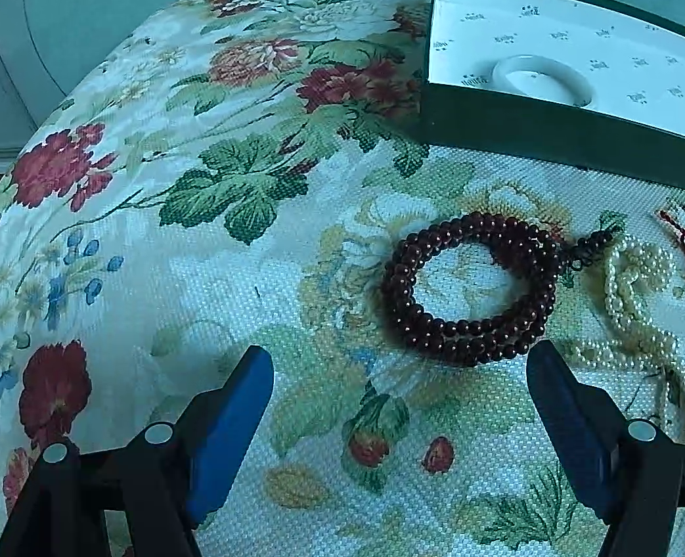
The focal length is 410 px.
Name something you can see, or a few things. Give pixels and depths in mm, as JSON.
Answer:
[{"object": "box", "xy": [613, 139], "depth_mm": 152}]

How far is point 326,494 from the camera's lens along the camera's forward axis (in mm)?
116

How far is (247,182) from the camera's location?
0.186m

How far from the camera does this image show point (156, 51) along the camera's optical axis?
27.8cm

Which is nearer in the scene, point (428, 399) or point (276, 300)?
point (428, 399)

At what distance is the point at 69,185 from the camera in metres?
0.203

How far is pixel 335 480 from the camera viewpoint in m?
0.118

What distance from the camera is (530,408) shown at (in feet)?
0.402

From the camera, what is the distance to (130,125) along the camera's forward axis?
0.225 meters

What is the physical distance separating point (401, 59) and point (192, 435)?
0.245m

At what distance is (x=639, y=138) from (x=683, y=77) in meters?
0.203

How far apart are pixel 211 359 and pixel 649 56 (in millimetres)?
404

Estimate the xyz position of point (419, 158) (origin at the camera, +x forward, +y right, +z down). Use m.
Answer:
(0.185, 0.037, -0.057)

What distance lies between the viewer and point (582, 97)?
198mm

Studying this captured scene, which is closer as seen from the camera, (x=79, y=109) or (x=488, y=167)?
(x=488, y=167)

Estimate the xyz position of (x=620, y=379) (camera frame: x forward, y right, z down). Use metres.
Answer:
(0.122, 0.103, 0.041)

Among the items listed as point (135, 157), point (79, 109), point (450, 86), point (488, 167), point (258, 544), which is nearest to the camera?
point (258, 544)

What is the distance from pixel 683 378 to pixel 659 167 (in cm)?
11.4
